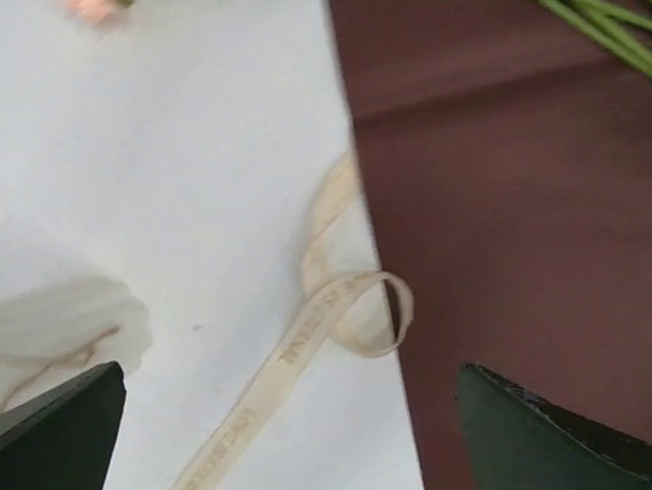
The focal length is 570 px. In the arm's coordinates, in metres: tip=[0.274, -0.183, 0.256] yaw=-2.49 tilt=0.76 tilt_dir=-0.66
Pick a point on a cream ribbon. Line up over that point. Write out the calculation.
Cream ribbon: at (320, 319)
Going straight down, the gripper lands at: (377, 280)
Offset right in the image ≈ -0.040 m
Offset up in the image ≈ -0.029 m
Image right, in the arm's axes = (cos(yaw), sin(yaw)) = (cos(-2.49), sin(-2.49)) = (-0.795, -0.606)
Image up, in the arm's axes = (-sin(yaw), cos(yaw)) = (0.606, -0.795)
Move = offset right · image right + offset up · image up = -0.040 · (-0.795, -0.606) + (-0.029) · (0.606, -0.795) = (0.014, 0.047) m
Goal = tip + move = (0.274, -0.183) + (0.014, 0.047) = (0.288, -0.136) m
Length of the move = √(0.014² + 0.047²) = 0.049 m
Lined up before the move (within 0.02 m)? 0.049 ≥ 0.02, so no
